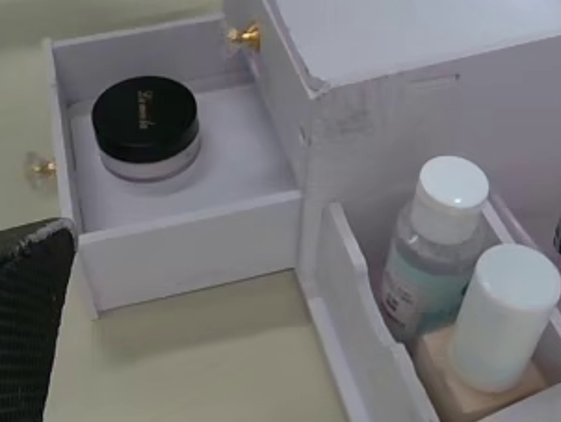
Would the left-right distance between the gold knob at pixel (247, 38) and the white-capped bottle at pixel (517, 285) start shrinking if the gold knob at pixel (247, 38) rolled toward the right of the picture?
Yes.
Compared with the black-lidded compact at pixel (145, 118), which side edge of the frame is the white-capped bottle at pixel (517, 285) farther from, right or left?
Left.
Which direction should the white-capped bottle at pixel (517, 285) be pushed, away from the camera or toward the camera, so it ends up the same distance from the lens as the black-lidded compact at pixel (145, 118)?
Away from the camera.
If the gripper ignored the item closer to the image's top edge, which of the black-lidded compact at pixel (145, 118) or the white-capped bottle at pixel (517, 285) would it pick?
The white-capped bottle.
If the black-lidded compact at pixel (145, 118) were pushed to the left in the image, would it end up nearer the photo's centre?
No.
